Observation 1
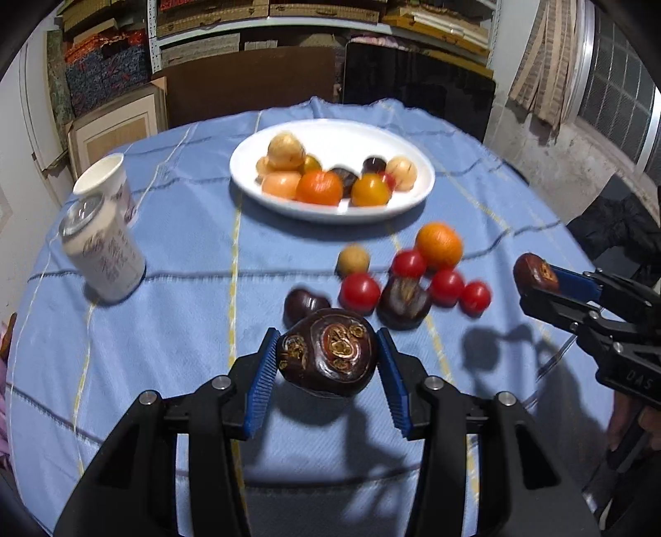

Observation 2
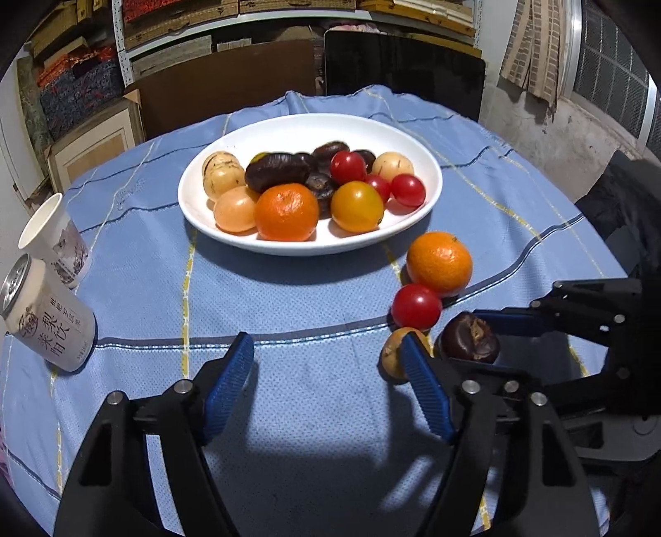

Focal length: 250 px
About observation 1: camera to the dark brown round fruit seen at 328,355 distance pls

4.0 in.

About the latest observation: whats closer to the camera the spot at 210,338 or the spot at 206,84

The spot at 210,338.

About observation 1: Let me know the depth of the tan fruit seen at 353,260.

7.9 in.

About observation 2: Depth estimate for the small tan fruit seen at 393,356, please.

5.0 in.

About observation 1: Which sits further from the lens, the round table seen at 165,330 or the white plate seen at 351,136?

The white plate.

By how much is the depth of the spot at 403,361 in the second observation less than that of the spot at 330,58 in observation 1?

31.2 in.

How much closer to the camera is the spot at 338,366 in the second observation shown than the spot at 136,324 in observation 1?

1.2 in.

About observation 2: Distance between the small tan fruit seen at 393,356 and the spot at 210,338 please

4.4 in.

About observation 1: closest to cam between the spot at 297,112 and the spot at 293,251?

The spot at 293,251.

